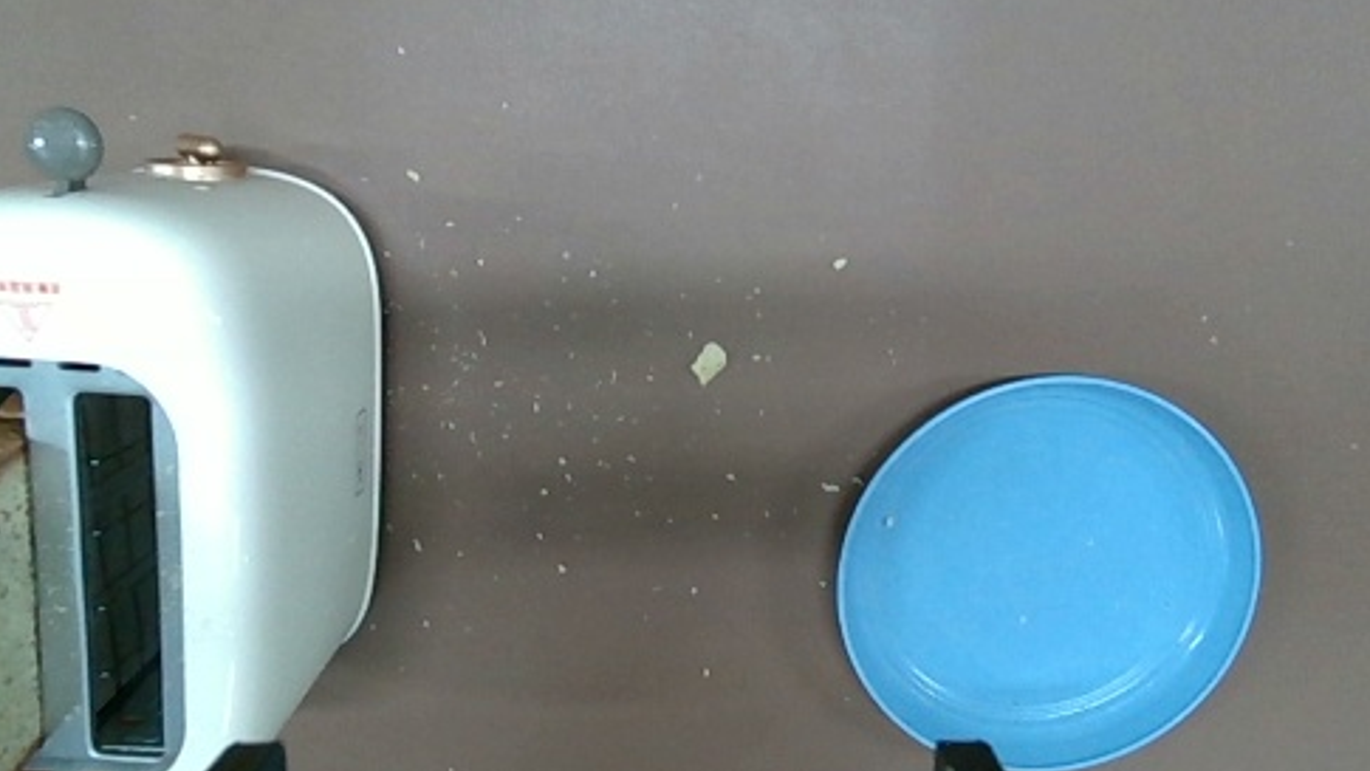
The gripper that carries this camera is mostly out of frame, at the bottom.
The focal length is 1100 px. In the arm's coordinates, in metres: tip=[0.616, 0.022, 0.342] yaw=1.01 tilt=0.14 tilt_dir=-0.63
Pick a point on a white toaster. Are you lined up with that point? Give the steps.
White toaster: at (176, 312)
Spot straight below the gripper: (668, 314)
Offset right in the image ≈ -0.149 m
Offset up in the image ≈ 0.035 m
Image right, in the arm's axes = (cos(yaw), sin(yaw)) = (cos(1.01), sin(1.01)) = (0.532, 0.847)
Image up, in the arm's axes = (-sin(yaw), cos(yaw)) = (-0.847, 0.532)
Move = offset right · image right + offset up · image up = -0.149 · (0.532, 0.847) + 0.035 · (-0.847, 0.532) = (-0.109, -0.108) m
New position = tip + move = (0.616, 0.022) + (-0.109, -0.108) = (0.507, -0.086) m
Distance to move = √((-0.109)² + (-0.108)²) = 0.153 m
Lined up (within 0.02 m)? 0.153 ≥ 0.02, so no
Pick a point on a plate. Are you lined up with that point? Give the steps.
Plate: at (1049, 566)
Spot straight below the gripper: (668, 314)
Offset right in the image ≈ 0.179 m
Offset up in the image ≈ -0.125 m
Image right, in the arm's axes = (cos(yaw), sin(yaw)) = (cos(1.01), sin(1.01)) = (0.532, 0.847)
Image up, in the arm's axes = (-sin(yaw), cos(yaw)) = (-0.847, 0.532)
Move = offset right · image right + offset up · image up = 0.179 · (0.532, 0.847) + (-0.125) · (-0.847, 0.532) = (0.201, 0.085) m
New position = tip + move = (0.616, 0.022) + (0.201, 0.085) = (0.817, 0.107) m
Distance to move = √(0.201² + 0.085²) = 0.218 m
Lined up (within 0.02 m)? 0.218 ≥ 0.02, so no
